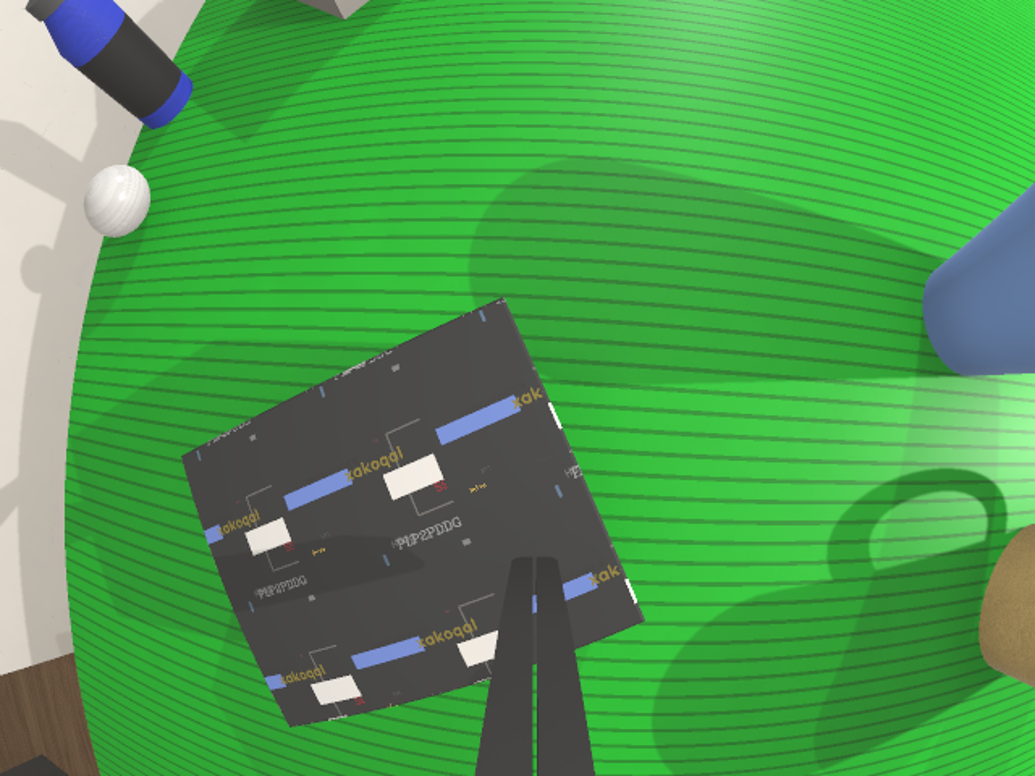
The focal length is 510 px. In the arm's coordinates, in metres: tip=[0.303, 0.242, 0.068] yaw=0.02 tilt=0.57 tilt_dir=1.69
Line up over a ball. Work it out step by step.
Ball: at (117, 201)
Where the gripper would land: (538, 553)
Error right in the picture: about -0.226 m
Error up in the picture: about 0.154 m
Picture right, in the arm's axes = (cos(yaw), sin(yaw)) = (cos(0.02), sin(0.02)) = (1.000, 0.020)
Picture up, in the arm's axes = (-sin(yaw), cos(yaw)) = (-0.020, 1.000)
Move = error right * picture right + error up * picture up = -0.226 * (1.000, 0.020) + 0.154 * (-0.020, 1.000) = (-0.229, 0.149) m
New position = tip + move = (0.303, 0.242) + (-0.229, 0.149) = (0.074, 0.391) m
Length of the move = sqrt((-0.229)^2 + 0.149^2) = 0.273 m
Lined up already (within 0.02 m)? 0.273 >= 0.02, so no
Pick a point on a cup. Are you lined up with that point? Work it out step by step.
Cup: at (987, 298)
Where the gripper would land: (538, 553)
Error right in the picture: about 0.178 m
Error up in the picture: about 0.077 m
Picture right, in the arm's axes = (cos(yaw), sin(yaw)) = (cos(0.02), sin(0.02)) = (1.000, 0.020)
Picture up, in the arm's axes = (-sin(yaw), cos(yaw)) = (-0.020, 1.000)
Move = error right * picture right + error up * picture up = 0.178 * (1.000, 0.020) + 0.077 * (-0.020, 1.000) = (0.176, 0.081) m
New position = tip + move = (0.303, 0.242) + (0.176, 0.081) = (0.479, 0.323) m
Length of the move = sqrt(0.176^2 + 0.081^2) = 0.194 m
Lined up (within 0.02 m)? 0.194 >= 0.02, so no
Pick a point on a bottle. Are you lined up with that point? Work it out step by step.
Bottle: at (115, 57)
Where the gripper would land: (538, 553)
Error right in the picture: about -0.233 m
Error up in the picture: about 0.236 m
Picture right, in the arm's axes = (cos(yaw), sin(yaw)) = (cos(0.02), sin(0.02)) = (1.000, 0.020)
Picture up, in the arm's axes = (-sin(yaw), cos(yaw)) = (-0.020, 1.000)
Move = error right * picture right + error up * picture up = -0.233 * (1.000, 0.020) + 0.236 * (-0.020, 1.000) = (-0.238, 0.231) m
New position = tip + move = (0.303, 0.242) + (-0.238, 0.231) = (0.065, 0.473) m
Length of the move = sqrt((-0.238)^2 + 0.231^2) = 0.332 m
Lined up (within 0.02 m)? 0.332 >= 0.02, so no
